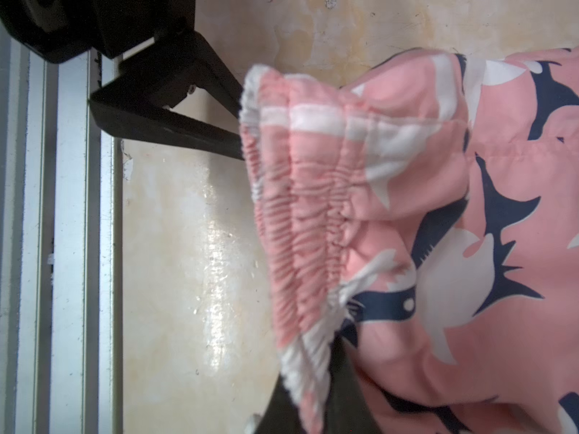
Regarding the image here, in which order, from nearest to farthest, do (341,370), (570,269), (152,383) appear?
(341,370), (570,269), (152,383)

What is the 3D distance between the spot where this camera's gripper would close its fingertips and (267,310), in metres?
0.080

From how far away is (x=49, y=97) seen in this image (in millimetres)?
194

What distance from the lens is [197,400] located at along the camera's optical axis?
0.553 feet

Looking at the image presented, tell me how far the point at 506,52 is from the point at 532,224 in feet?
0.484

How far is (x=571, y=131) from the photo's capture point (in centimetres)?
12.1

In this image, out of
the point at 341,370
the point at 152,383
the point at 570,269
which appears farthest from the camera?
the point at 152,383

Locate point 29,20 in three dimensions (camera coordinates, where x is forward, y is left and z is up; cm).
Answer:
(9.3, 9.0, 6.4)

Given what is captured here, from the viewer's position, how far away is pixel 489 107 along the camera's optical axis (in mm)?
136

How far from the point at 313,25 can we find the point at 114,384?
0.279 m

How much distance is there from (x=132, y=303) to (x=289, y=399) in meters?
0.158

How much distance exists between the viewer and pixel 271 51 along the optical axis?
0.617 ft

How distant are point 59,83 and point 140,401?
0.717 ft

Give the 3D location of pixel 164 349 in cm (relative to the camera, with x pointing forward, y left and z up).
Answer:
(17.3, 8.3, -8.3)

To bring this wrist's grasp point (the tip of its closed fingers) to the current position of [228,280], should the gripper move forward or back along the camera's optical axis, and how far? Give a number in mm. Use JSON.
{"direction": "forward", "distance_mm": 79}

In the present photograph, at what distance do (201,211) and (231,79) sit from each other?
8.5 cm

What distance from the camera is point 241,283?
0.174 m

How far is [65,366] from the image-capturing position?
17.6cm

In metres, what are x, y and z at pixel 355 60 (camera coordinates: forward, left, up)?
(0.184, -0.052, 0.114)

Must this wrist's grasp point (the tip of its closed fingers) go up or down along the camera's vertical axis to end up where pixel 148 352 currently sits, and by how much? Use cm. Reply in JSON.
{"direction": "down", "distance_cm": 3.5}

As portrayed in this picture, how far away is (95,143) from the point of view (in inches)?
7.47

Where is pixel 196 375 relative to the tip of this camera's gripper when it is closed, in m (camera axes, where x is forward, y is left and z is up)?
(0.075, 0.071, -0.049)

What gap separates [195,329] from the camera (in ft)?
0.567

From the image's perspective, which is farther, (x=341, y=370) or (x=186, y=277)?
(x=186, y=277)

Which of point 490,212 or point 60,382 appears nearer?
point 490,212

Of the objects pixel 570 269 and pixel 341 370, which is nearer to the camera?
pixel 341 370

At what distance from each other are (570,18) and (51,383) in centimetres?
46.5
